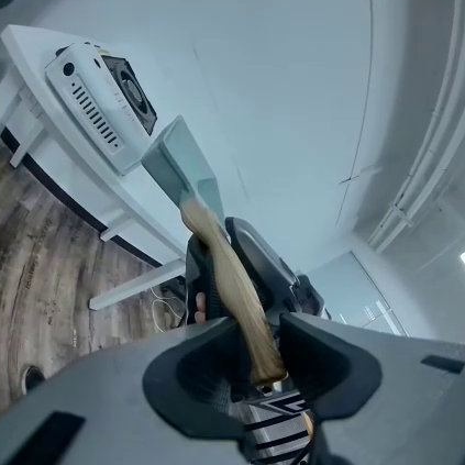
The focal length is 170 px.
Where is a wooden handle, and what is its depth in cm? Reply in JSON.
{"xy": [234, 286], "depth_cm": 10.3}
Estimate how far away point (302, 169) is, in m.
1.257
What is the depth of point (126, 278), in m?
1.067
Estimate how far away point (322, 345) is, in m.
0.067
